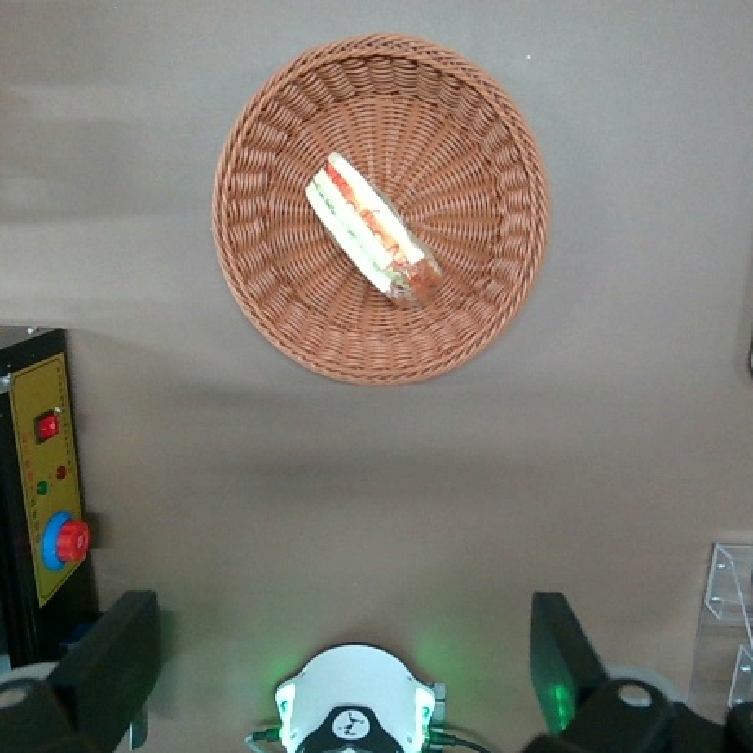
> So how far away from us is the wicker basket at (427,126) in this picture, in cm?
56.7
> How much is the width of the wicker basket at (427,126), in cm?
29.1
